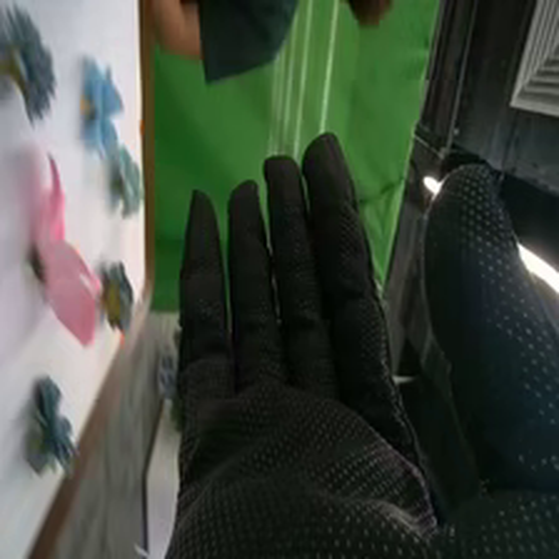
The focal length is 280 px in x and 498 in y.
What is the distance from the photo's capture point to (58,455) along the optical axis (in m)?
0.22

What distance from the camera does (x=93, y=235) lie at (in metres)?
0.28

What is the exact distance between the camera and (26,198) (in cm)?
19.2

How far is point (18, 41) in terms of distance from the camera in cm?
16.2

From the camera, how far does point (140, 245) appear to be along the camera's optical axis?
40.9cm

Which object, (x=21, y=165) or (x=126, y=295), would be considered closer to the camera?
(x=21, y=165)

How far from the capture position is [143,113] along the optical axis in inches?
15.17

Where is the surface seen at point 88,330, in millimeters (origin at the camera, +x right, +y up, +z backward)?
(-144, -22, -209)

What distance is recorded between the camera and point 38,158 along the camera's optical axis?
0.660ft

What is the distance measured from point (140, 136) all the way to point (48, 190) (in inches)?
7.50

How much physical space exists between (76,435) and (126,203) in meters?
0.14

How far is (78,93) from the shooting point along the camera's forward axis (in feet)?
0.79

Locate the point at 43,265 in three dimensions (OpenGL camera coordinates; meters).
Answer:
(-0.168, 0.005, -0.197)

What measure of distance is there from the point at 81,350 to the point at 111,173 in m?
0.11

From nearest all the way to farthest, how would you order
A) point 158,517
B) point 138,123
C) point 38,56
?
point 38,56
point 138,123
point 158,517

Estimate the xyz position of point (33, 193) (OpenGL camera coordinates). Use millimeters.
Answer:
(-176, 34, -198)

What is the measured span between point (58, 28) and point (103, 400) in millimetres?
214

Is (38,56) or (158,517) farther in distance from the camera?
(158,517)

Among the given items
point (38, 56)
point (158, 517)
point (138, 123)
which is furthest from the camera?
point (158, 517)

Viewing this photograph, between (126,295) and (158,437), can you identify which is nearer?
(126,295)

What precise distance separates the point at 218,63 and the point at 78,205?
1.980 feet

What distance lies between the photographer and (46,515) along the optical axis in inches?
8.94

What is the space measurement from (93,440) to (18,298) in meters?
0.14
